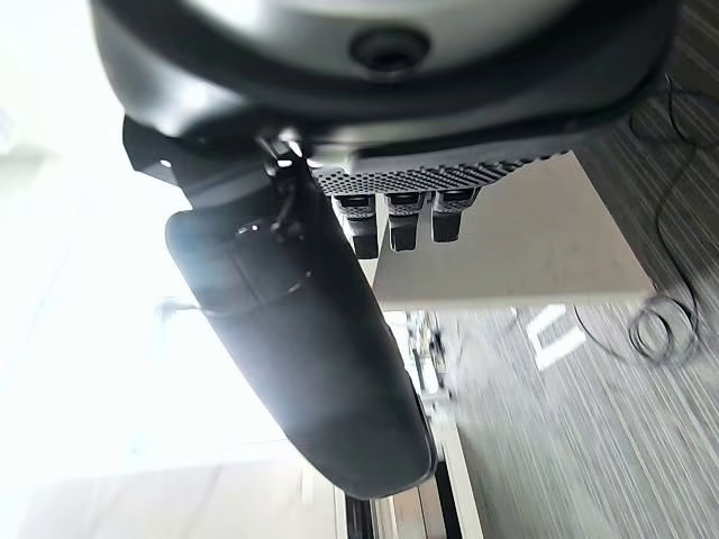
<question>Would the surface at (x=433, y=182) be farther from the viewpoint than the surface at (x=702, y=81)?</question>
<answer>nope</answer>
<question>how far away is the surface at (x=218, y=313) from the camera in this shot
Use centimetres. Number only.</question>
<answer>6</answer>
<question>At what distance from the camera does the surface at (x=634, y=293) appear (centimetres)? Number only.</question>
<answer>77</answer>
<question>Depth of the surface at (x=224, y=345) from the viewer (centimetres)? Number only.</question>
<answer>7</answer>
<question>For this image, is the camera closer to the surface at (x=465, y=180) or not, when compared with the surface at (x=621, y=466)?</question>
<answer>yep</answer>
<question>Determine the distance from the surface at (x=218, y=313) to the surface at (x=433, y=182). Use centimetres. Number only.</question>
<answer>6</answer>
